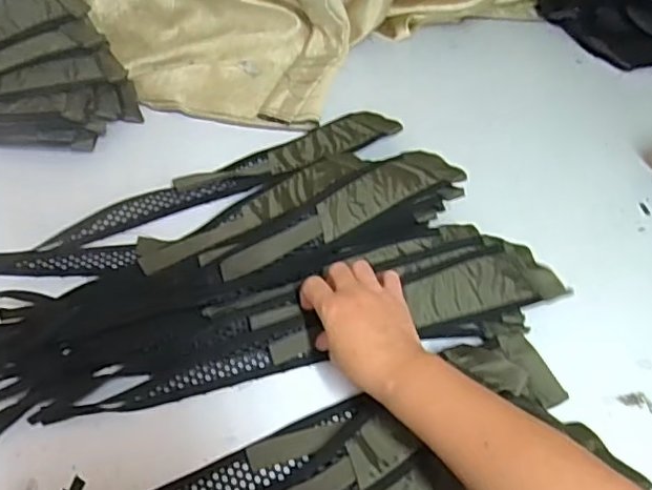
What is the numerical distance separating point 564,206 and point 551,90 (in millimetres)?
226

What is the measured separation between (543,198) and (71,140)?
604 millimetres

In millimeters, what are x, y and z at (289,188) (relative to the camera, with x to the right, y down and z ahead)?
(-42, -64, 674)

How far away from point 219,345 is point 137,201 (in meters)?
0.21

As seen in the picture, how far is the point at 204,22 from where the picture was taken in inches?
34.51

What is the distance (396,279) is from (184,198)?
0.28 metres

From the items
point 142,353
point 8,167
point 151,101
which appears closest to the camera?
point 142,353

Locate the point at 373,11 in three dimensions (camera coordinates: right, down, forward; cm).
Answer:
(6.8, -33.8, 86.3)

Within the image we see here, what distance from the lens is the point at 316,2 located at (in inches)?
31.62

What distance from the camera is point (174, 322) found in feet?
1.83

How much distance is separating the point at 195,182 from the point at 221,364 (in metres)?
0.24

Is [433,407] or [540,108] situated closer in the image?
[433,407]

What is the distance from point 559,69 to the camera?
93.6 centimetres

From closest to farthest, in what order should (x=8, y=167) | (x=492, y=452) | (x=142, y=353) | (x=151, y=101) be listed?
(x=492, y=452) → (x=142, y=353) → (x=8, y=167) → (x=151, y=101)

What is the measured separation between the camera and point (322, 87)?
0.83 meters

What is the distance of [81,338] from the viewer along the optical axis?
0.54 meters

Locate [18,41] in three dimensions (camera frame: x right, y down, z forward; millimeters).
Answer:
(-398, -263, 755)

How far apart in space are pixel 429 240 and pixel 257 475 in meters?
0.29

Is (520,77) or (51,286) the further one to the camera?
(520,77)

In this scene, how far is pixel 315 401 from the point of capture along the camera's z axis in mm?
550

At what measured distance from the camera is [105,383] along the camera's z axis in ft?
1.72

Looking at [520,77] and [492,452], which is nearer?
[492,452]

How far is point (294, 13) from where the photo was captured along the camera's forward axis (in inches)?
34.47
